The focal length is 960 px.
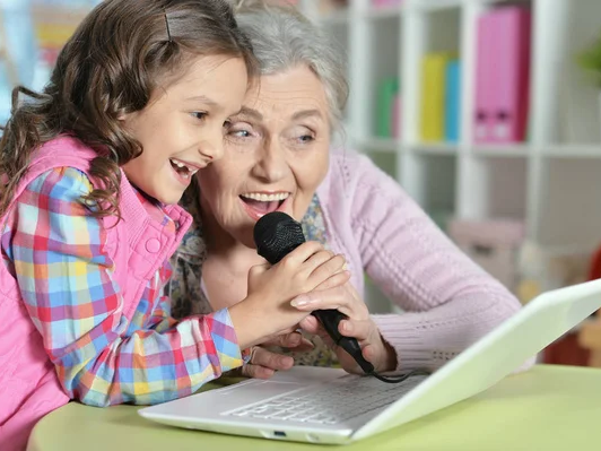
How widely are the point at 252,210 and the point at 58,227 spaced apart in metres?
0.44

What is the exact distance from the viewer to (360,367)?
1.21 meters

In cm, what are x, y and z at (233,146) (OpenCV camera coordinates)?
(-10, -11, 139)

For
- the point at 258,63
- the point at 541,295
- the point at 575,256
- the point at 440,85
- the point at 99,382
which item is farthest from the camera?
the point at 440,85

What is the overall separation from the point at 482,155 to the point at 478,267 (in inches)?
82.7

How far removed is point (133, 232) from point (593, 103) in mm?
2386

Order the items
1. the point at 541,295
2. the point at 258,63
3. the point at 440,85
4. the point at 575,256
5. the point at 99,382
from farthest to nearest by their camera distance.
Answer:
the point at 440,85 → the point at 575,256 → the point at 258,63 → the point at 99,382 → the point at 541,295

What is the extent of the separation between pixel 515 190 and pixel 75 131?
2.80 m

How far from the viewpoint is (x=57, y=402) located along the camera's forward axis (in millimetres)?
1094

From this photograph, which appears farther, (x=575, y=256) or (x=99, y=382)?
(x=575, y=256)

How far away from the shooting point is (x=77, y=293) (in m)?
1.02

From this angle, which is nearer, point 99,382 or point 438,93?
point 99,382

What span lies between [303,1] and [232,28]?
351 cm

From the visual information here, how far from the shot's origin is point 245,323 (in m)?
1.08

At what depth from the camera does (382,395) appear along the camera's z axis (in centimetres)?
111

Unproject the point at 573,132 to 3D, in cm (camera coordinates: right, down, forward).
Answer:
(90, -31, 314)

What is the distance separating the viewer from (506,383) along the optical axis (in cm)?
123

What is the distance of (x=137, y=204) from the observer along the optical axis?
1.11 m

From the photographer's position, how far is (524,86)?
3.24 m

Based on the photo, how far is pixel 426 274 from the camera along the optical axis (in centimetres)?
154

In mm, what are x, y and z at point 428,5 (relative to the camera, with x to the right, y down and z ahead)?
(502, -863, 3737)

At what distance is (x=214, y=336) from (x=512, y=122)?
2420 millimetres

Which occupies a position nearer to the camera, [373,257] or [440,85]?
[373,257]
